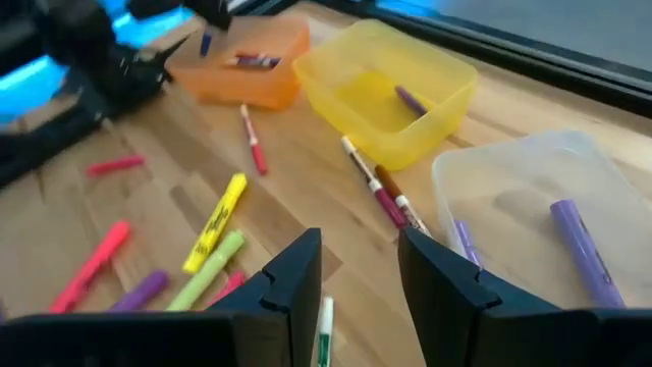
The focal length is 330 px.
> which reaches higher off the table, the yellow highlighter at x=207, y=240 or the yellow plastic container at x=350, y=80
the yellow plastic container
